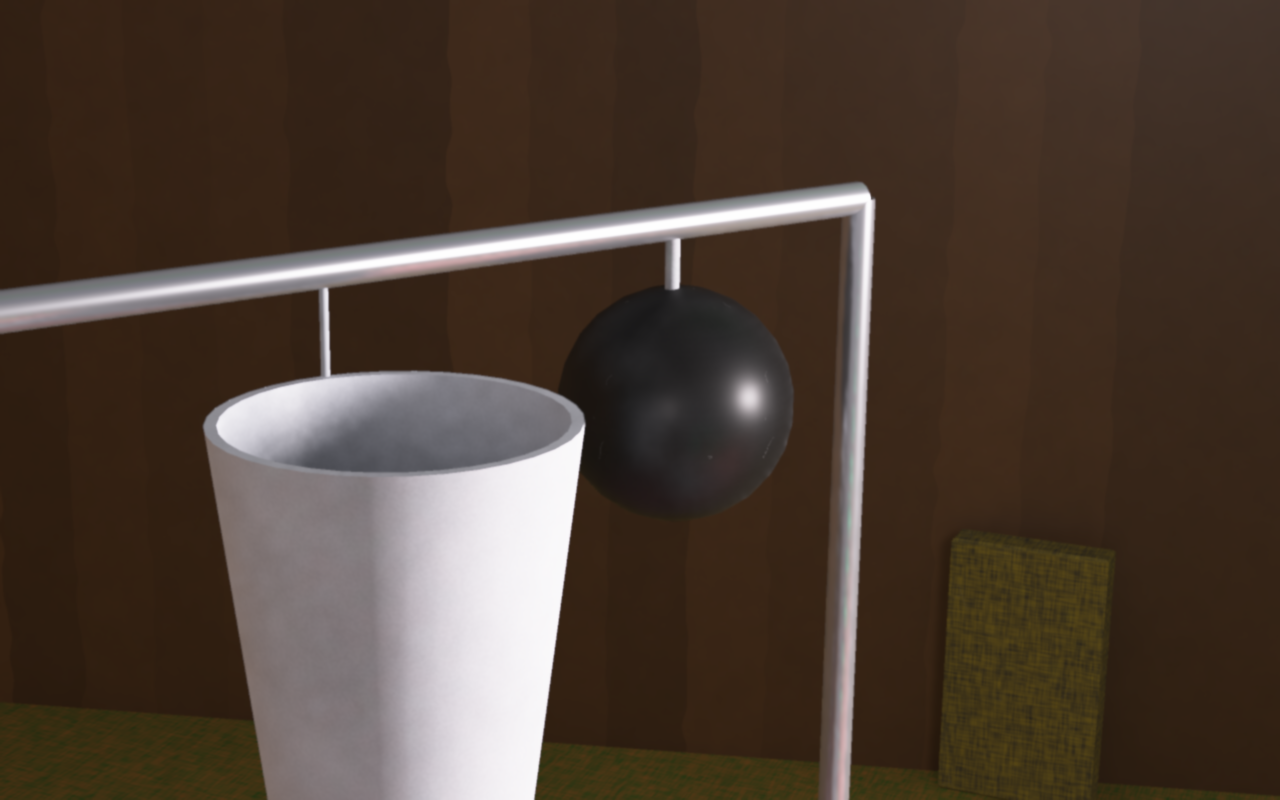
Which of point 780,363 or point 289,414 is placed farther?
point 780,363

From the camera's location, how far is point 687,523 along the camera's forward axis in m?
3.218

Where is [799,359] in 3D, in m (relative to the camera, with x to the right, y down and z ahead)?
(0.233, -0.059, 3.127)

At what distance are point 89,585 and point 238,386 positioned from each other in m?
0.426

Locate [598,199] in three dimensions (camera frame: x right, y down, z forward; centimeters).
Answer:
(-6.0, -29.1, 310.6)

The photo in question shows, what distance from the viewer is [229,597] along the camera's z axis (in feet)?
11.017

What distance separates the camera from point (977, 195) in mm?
3027

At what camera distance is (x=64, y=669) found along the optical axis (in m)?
3.433

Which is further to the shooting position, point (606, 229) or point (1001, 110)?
point (1001, 110)

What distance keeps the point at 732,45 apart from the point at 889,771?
1122 mm

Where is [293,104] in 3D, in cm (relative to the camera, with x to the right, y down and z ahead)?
(-50.7, -43.2, 313.3)

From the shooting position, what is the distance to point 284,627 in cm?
47.6

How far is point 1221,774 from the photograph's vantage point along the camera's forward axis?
3.204 metres

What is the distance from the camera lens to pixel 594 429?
0.582m

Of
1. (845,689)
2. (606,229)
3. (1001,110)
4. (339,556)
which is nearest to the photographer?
(339,556)

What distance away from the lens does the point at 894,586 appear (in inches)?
125.92

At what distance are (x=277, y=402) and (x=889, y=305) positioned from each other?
2608 millimetres

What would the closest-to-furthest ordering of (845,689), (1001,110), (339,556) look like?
1. (339,556)
2. (845,689)
3. (1001,110)

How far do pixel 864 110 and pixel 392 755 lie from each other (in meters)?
2.610

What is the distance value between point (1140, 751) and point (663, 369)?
2794 millimetres

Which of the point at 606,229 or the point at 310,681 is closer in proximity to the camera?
the point at 310,681

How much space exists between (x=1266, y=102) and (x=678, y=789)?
1.299 metres

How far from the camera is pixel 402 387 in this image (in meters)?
0.536
